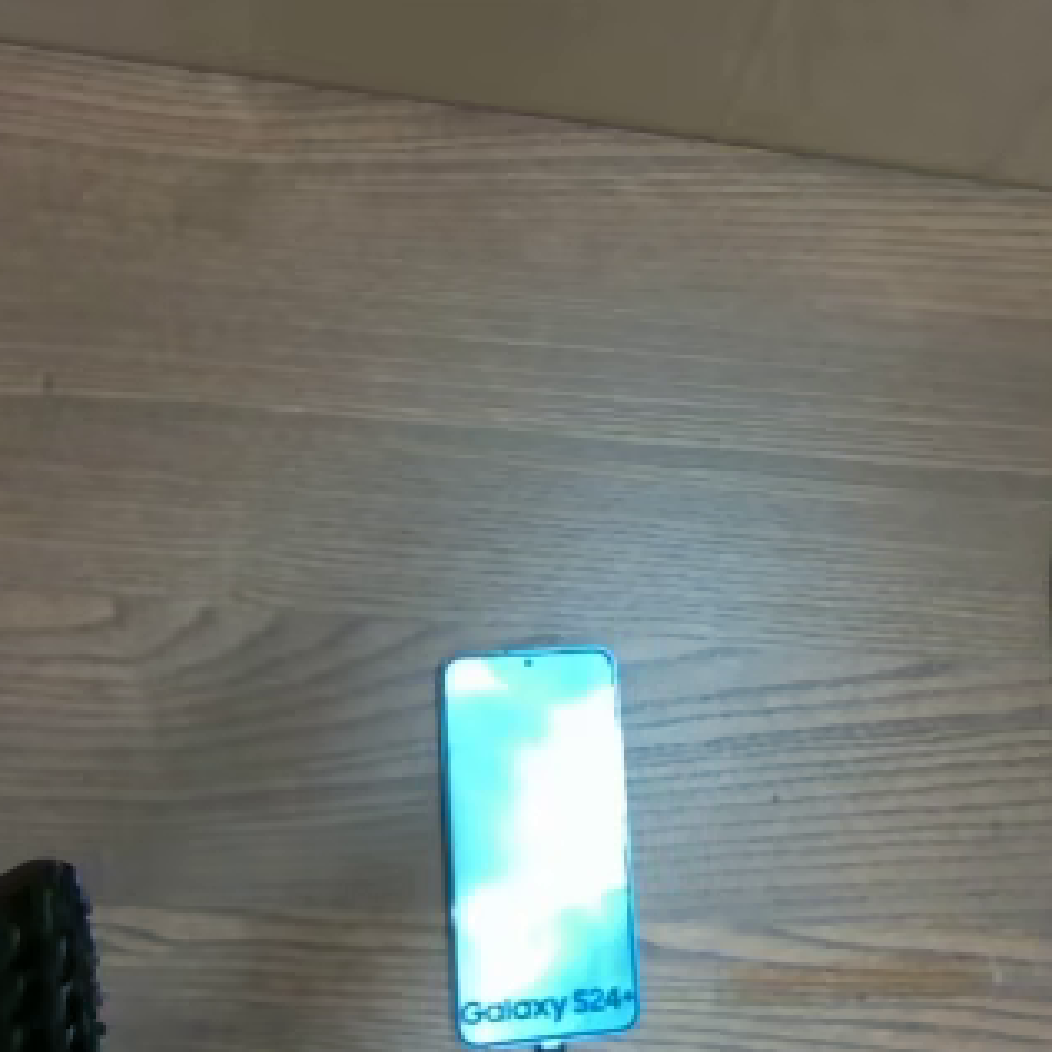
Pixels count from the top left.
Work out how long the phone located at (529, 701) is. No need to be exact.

158mm

